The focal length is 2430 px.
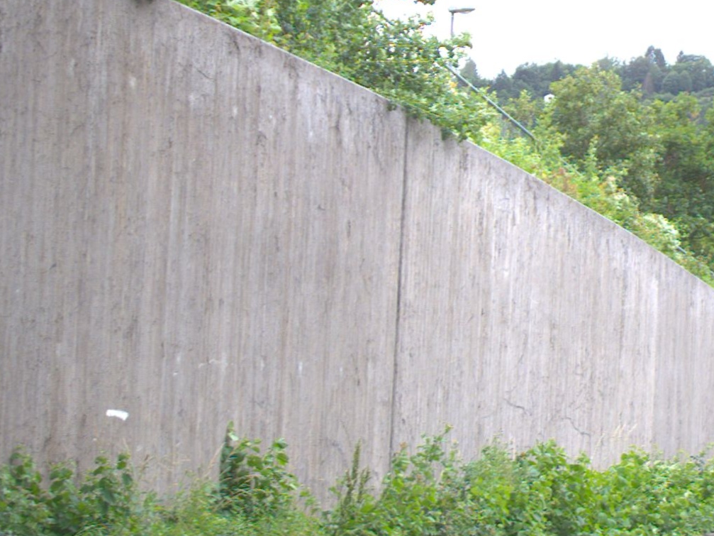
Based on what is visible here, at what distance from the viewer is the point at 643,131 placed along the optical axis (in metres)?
50.5

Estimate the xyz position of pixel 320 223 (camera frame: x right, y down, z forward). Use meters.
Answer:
(-0.27, -0.33, 18.29)

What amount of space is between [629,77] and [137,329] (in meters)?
36.6

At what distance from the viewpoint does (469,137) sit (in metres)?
21.1

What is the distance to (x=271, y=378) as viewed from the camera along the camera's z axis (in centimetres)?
1764

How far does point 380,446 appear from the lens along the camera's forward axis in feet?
63.9

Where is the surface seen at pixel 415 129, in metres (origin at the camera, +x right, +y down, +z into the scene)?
(0.48, -1.12, 19.95)

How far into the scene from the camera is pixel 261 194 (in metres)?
17.4

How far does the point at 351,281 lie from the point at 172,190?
289 centimetres

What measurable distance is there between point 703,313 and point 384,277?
12585 mm

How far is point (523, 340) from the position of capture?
22846 mm

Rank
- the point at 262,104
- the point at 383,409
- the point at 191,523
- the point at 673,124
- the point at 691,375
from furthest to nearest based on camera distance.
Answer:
the point at 673,124
the point at 691,375
the point at 383,409
the point at 262,104
the point at 191,523

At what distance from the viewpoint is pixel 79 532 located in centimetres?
1488

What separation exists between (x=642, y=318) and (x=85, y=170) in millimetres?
13016

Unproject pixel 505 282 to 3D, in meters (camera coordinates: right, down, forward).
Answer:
(1.37, 0.13, 22.36)

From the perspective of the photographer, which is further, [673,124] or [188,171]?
[673,124]

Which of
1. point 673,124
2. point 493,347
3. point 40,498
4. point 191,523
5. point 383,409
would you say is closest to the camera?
point 40,498

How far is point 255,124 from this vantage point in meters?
17.3

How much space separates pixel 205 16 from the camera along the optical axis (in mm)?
16663

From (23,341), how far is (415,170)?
594 centimetres

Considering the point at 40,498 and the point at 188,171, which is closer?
the point at 40,498

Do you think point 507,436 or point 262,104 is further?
point 507,436

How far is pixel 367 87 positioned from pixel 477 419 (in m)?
3.90
